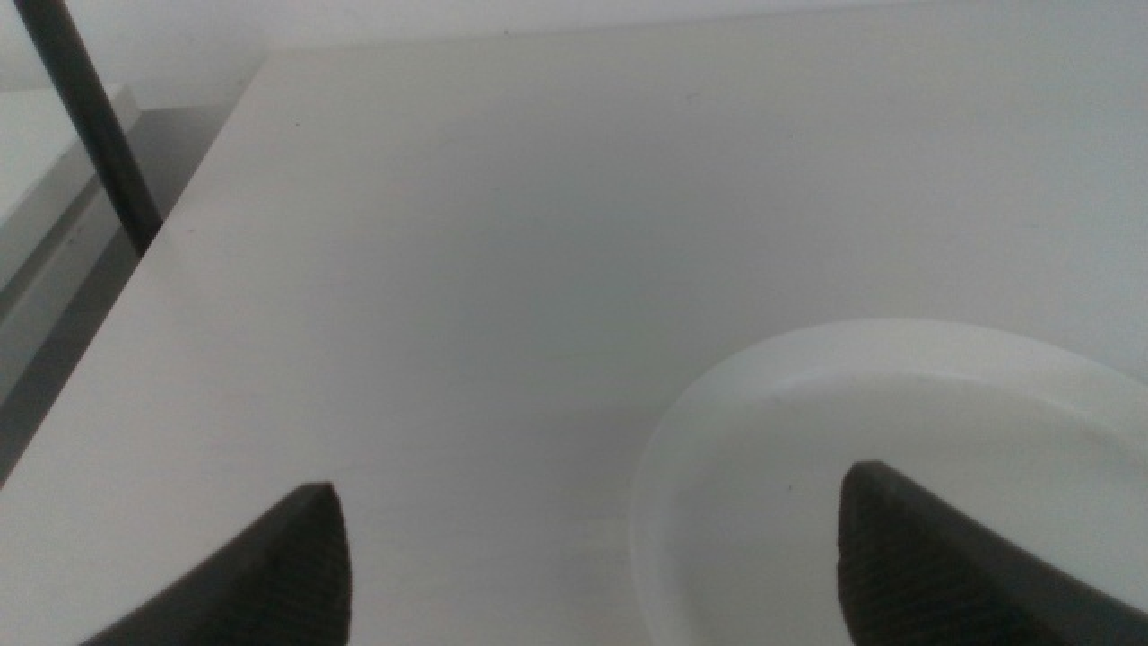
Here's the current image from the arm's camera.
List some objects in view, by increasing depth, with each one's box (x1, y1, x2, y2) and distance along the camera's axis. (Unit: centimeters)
1. white plate: [631, 319, 1148, 646], 26.4 cm
2. black pole: [14, 0, 161, 255], 34.7 cm

